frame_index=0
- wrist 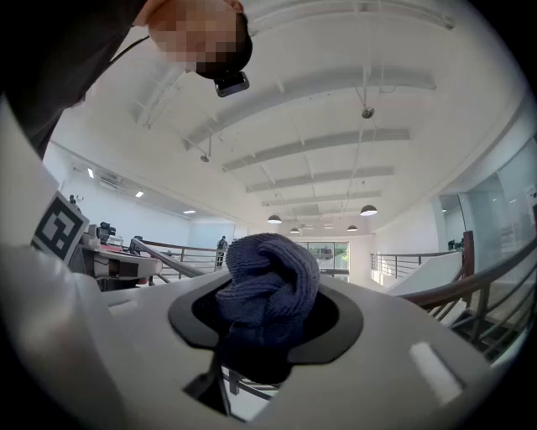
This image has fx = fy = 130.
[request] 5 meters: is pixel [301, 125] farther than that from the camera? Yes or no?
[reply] No
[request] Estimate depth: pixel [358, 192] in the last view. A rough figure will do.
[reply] 4.1 meters
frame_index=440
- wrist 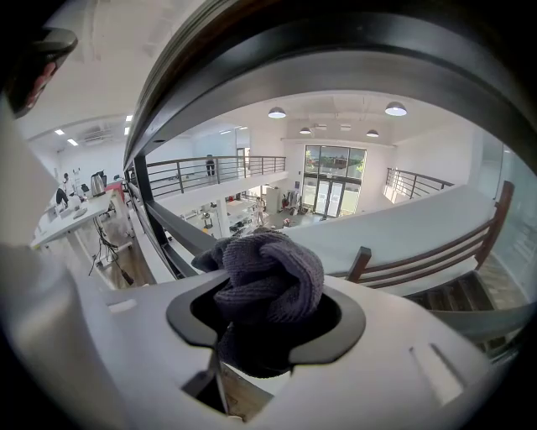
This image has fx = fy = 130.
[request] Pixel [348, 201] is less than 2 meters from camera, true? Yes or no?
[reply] No
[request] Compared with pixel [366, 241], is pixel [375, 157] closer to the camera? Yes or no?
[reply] No
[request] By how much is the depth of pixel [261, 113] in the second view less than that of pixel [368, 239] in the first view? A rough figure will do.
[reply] 0.8 meters
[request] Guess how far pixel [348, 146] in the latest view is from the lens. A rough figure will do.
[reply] 5.0 meters
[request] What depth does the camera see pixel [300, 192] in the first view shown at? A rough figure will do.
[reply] 4.8 meters
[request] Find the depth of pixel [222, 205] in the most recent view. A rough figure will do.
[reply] 3.8 meters
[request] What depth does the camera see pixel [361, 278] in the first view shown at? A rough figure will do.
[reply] 4.8 meters
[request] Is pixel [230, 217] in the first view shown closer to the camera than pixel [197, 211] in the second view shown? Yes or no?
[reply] Yes
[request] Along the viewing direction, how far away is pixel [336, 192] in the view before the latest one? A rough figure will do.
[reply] 4.3 meters
